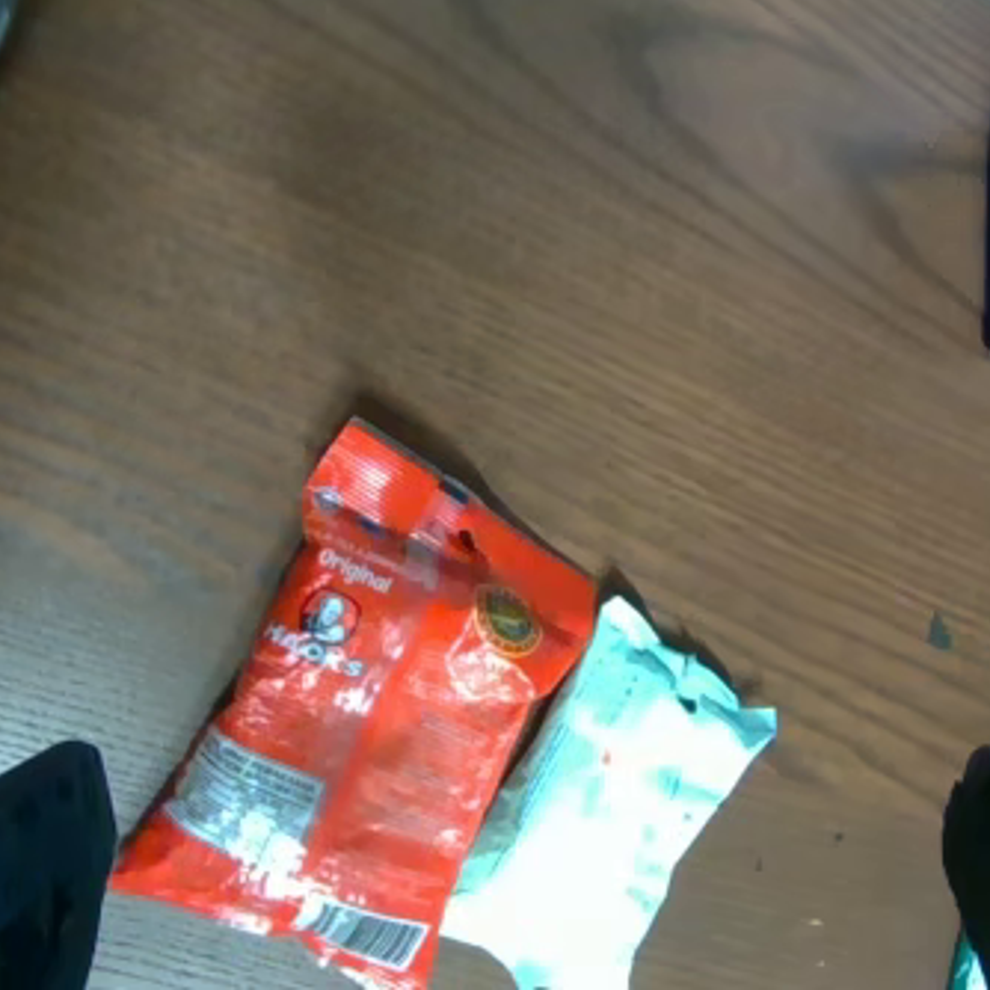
1. In the eye-in-hand camera, how far vertically is the packet seen at [309, 831] from the gripper's approach line? I need it in millimeters.
down 162 millimeters
2. Along the gripper's forward direction, how far do the fingertips have left to the packet seen at [309, 831]? I need it in millimeters.
145 millimeters
3. which way to nudge the arm for the packet seen at [309, 831], left or right
left
